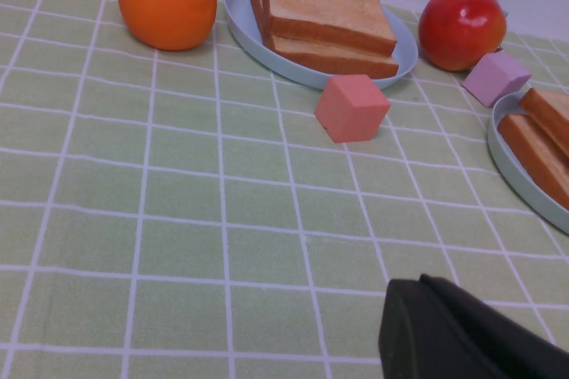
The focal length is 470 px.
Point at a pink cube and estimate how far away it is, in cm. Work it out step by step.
Location: (351, 106)
Opposite edges: (333, 141), (368, 77)
Size in the image = √((368 - 333)² + (141 - 77)²) = 73 px
Physical size ≈ 5.5 cm
Distance from the camera = focal length · physical size / size in the image = 470 · 5.5 / 73 = 35.4 cm
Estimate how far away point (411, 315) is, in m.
0.10
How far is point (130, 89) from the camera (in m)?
0.34
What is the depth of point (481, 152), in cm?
39.2
